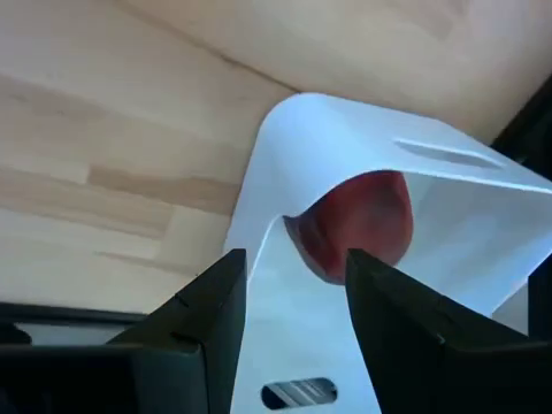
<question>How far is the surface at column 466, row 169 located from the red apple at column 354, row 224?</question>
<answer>51 mm</answer>
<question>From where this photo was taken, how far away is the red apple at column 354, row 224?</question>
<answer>170 mm</answer>
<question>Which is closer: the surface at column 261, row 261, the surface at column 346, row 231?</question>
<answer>The surface at column 346, row 231</answer>
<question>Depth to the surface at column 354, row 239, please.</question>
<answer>172 mm</answer>
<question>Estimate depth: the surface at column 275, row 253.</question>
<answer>253 mm</answer>
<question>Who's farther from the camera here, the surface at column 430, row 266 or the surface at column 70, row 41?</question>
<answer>The surface at column 430, row 266</answer>
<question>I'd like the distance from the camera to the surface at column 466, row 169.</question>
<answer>150 mm</answer>
